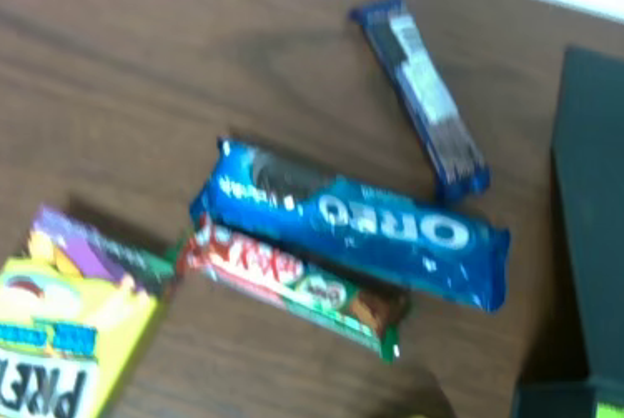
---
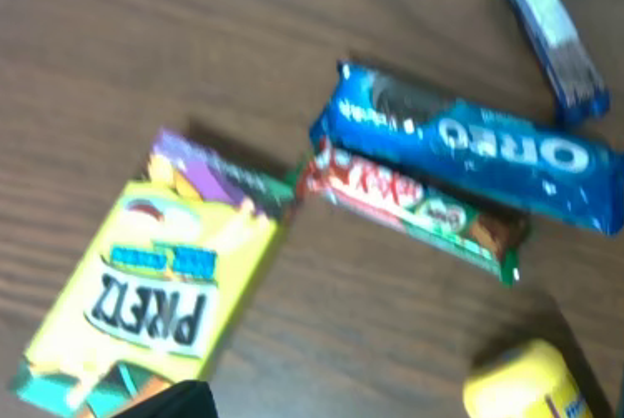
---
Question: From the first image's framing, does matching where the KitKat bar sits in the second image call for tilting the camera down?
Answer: yes

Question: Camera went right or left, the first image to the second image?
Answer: left

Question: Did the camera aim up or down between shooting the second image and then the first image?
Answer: up

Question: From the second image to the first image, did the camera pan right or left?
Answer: right

